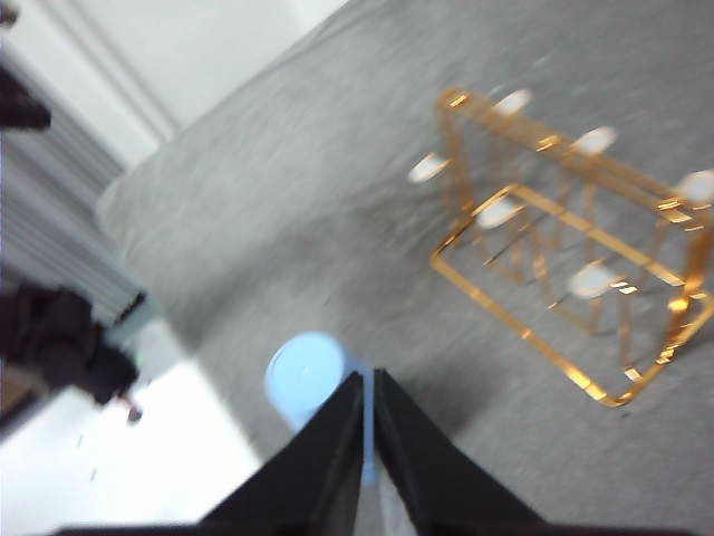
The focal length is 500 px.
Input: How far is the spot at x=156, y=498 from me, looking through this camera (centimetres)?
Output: 48.7 centimetres
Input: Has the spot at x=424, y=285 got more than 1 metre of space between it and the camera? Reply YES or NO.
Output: NO
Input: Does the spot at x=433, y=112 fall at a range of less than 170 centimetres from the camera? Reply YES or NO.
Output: YES
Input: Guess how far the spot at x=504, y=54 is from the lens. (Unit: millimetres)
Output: 695 millimetres
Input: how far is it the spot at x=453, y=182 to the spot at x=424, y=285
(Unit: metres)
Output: 0.143 metres
